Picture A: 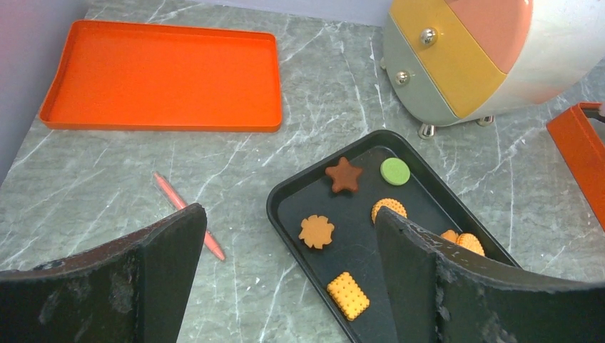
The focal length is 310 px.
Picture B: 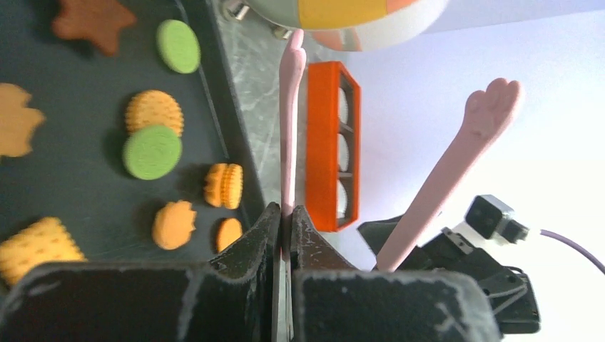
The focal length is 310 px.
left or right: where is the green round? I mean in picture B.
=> left
